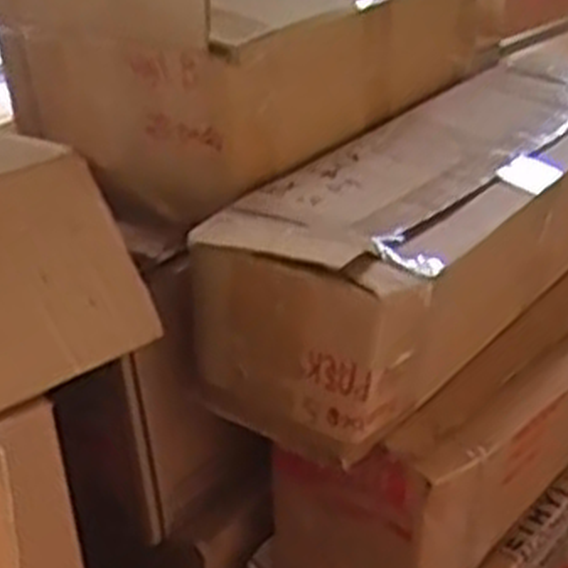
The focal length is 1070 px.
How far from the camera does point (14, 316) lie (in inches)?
26.03

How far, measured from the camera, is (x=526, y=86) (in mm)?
1129

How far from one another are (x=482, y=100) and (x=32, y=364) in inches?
23.19

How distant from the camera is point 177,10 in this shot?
0.85 meters

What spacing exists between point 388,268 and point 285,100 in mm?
217

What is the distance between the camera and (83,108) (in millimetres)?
961

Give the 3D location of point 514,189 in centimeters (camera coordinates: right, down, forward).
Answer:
(19.6, -8.0, 90.5)

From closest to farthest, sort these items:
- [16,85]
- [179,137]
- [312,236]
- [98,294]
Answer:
1. [98,294]
2. [312,236]
3. [179,137]
4. [16,85]

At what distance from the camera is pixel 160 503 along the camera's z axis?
0.91 m

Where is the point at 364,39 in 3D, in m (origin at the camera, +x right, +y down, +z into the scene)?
(0.074, -0.220, 0.983)

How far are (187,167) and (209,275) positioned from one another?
13.4 cm

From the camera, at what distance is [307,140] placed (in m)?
0.95

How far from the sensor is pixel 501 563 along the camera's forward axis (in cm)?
96.0

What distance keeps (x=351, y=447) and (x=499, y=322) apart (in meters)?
0.22

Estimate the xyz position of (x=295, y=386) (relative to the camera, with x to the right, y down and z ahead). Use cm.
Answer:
(0.9, 7.6, 78.7)

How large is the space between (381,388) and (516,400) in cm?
17.3

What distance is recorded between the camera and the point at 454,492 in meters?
0.82

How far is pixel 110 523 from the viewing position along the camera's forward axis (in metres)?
0.94

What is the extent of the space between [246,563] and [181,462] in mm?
119

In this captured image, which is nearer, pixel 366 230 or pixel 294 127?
pixel 366 230

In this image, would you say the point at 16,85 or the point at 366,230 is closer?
the point at 366,230

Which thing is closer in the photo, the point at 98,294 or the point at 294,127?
the point at 98,294

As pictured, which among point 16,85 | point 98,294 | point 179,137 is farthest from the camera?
point 16,85
